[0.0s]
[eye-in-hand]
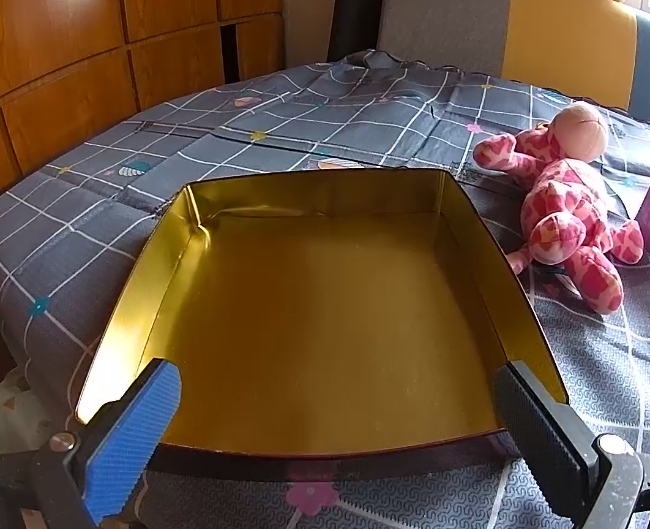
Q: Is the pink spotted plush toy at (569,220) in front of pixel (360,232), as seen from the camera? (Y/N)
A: Y
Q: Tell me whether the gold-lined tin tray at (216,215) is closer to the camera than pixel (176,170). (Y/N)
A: Y
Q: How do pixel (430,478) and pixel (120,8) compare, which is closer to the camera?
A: pixel (430,478)
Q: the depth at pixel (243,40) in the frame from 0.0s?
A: 113.3 centimeters
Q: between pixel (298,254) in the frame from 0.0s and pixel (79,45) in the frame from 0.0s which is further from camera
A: pixel (79,45) in the frame from 0.0s
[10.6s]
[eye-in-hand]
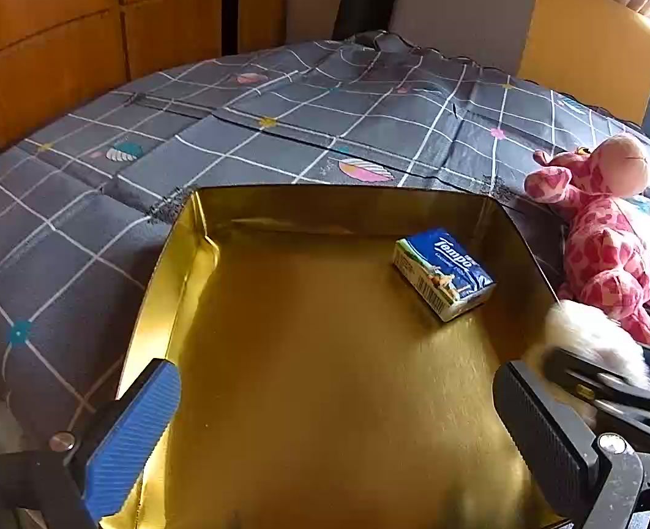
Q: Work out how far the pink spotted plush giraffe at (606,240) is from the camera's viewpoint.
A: 24.7 centimeters
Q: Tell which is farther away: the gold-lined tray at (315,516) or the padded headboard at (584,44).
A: the padded headboard
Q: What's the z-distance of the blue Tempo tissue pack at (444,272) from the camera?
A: 27.6 centimeters
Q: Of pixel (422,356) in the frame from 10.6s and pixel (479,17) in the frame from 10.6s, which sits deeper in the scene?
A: pixel (479,17) in the frame from 10.6s
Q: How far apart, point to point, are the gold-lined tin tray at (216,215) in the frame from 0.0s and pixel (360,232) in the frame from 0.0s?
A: 15.7 centimeters
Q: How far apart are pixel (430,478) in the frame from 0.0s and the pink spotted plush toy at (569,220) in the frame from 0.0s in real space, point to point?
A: 20.5 centimeters
